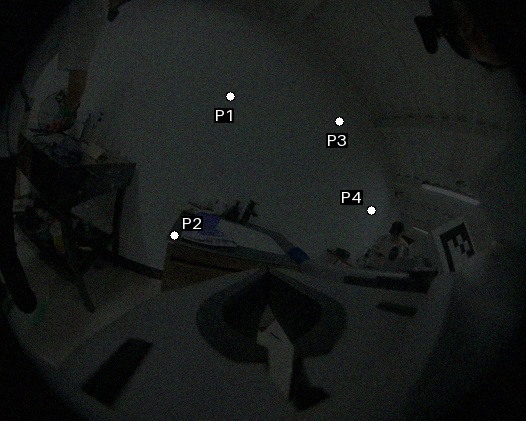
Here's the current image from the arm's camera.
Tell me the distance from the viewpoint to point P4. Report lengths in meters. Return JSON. {"answer_m": 1.867}
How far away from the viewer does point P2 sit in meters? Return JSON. {"answer_m": 0.366}
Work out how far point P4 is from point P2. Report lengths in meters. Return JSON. {"answer_m": 2.711}
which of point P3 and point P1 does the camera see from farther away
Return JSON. {"answer": "point P3"}
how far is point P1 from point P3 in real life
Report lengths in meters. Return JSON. {"answer_m": 1.117}
